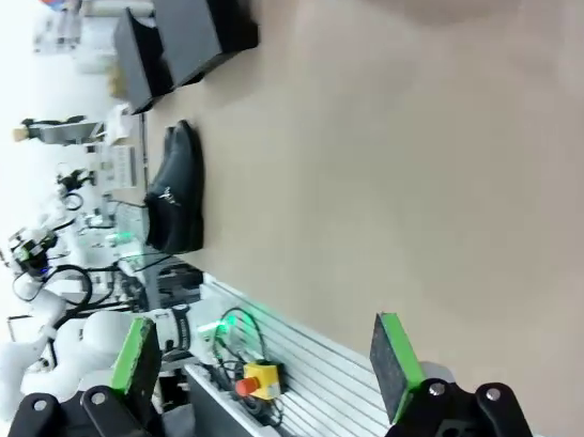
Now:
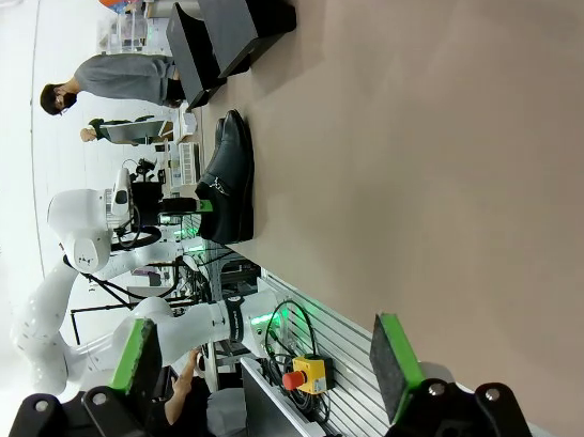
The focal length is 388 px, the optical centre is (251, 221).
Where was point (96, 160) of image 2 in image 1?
[28, 161]
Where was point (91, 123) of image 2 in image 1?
[23, 123]
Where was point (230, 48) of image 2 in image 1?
[186, 59]
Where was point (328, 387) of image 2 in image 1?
[281, 392]
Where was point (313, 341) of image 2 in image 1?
[263, 347]
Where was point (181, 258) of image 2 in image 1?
[117, 263]
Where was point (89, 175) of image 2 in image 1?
[20, 177]
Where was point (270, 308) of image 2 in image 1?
[216, 315]
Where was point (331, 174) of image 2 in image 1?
[292, 191]
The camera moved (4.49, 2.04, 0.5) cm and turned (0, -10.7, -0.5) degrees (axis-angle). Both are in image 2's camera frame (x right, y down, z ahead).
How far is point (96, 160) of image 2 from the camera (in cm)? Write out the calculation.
Same point in image 1: (28, 161)
Lens distortion: too large to triangulate
Estimated depth ≈ 498.2 cm
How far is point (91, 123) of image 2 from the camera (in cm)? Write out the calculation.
Same point in image 1: (23, 123)
Lens distortion: too large to triangulate
Estimated depth ≈ 414.8 cm
